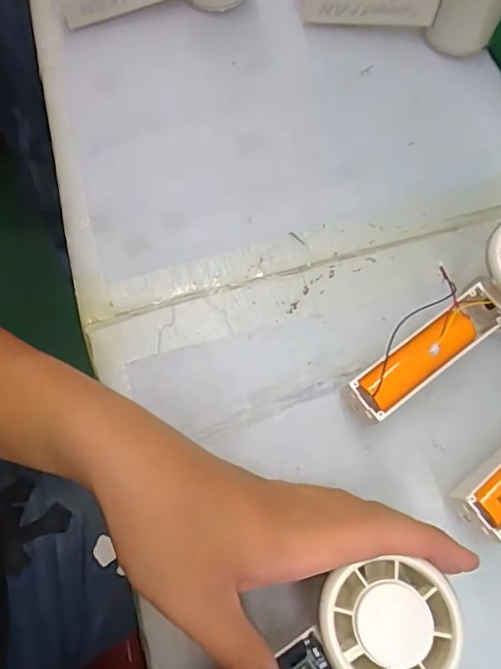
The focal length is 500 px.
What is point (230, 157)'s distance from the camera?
351 mm

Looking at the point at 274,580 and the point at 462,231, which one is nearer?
the point at 274,580

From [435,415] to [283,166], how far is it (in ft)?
0.638

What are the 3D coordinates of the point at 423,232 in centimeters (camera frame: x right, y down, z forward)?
(11.7, -7.0, 34.8)

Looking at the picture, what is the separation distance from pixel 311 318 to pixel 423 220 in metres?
0.109

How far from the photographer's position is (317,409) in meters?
0.302

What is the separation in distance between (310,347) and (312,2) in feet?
0.889

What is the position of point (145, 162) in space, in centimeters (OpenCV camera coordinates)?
(-7.2, -11.8, 33.8)

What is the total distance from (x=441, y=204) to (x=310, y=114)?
0.379 ft

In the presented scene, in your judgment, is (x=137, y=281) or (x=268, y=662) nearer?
(x=268, y=662)

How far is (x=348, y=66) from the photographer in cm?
38.9

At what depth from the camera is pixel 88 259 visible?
1.037 feet

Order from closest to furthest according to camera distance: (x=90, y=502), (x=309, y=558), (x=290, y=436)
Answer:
(x=309, y=558), (x=290, y=436), (x=90, y=502)

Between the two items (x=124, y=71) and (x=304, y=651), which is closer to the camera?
(x=304, y=651)

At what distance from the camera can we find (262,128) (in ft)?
1.201

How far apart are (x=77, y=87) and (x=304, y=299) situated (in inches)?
9.08

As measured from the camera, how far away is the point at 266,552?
0.207 metres

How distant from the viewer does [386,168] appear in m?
0.361

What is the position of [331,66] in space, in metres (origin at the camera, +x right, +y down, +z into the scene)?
(0.062, -0.209, 0.388)

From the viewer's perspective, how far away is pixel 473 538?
0.920 feet

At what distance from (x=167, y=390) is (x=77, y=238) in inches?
4.65

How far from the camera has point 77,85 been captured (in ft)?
1.178

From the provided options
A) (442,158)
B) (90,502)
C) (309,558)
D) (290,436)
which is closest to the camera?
(309,558)
